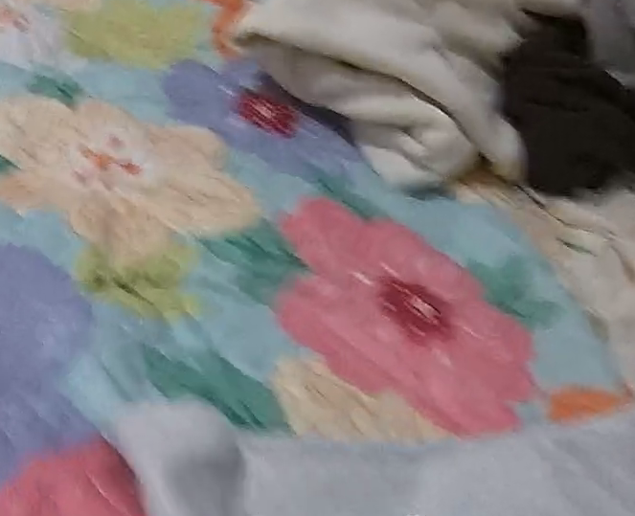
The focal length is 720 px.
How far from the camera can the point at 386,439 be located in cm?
30.1

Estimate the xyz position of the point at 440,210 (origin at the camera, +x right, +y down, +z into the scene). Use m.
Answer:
(0.088, -0.036, 0.510)

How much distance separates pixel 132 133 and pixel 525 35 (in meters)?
0.37

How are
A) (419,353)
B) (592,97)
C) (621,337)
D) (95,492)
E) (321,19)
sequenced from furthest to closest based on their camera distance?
(592,97), (321,19), (621,337), (419,353), (95,492)

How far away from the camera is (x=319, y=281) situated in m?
0.37

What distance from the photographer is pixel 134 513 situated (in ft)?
0.72

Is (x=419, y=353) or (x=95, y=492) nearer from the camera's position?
(x=95, y=492)

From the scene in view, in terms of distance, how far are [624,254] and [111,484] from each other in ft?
1.36

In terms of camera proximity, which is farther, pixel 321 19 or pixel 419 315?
pixel 321 19

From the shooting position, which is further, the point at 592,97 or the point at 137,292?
the point at 592,97

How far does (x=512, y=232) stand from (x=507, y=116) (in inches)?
6.30

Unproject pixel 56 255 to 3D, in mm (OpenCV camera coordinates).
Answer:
(-120, -4, 314)

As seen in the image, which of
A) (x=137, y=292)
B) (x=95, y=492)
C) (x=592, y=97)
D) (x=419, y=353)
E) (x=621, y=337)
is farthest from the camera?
(x=592, y=97)

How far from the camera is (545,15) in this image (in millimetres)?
606

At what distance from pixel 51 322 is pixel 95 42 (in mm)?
301

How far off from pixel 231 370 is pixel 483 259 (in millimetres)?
229

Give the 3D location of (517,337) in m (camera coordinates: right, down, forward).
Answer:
(0.117, 0.045, 0.405)

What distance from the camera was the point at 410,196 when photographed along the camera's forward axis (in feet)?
1.69

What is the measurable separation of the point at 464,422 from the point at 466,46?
1.195ft

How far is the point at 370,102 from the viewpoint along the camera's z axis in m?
0.51

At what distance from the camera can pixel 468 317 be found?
40.3 centimetres

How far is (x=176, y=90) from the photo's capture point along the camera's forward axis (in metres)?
0.49

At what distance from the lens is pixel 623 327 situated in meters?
0.43
